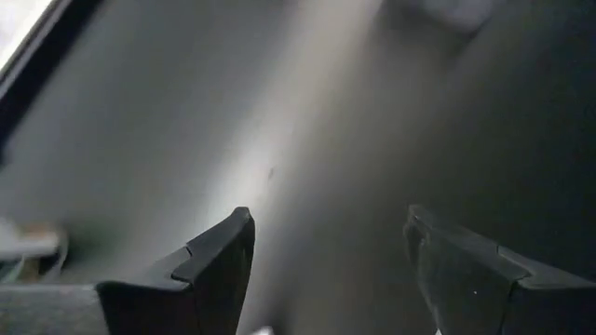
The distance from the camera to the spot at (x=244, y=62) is 35 centimetres.
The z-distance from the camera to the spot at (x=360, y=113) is 34 centimetres.
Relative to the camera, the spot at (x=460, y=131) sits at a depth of 34 centimetres.
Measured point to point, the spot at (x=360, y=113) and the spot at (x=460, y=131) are 12 centimetres apart.
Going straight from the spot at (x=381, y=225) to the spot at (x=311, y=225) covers 7 centimetres.
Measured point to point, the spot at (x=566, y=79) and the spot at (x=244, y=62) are 38 centimetres apart.
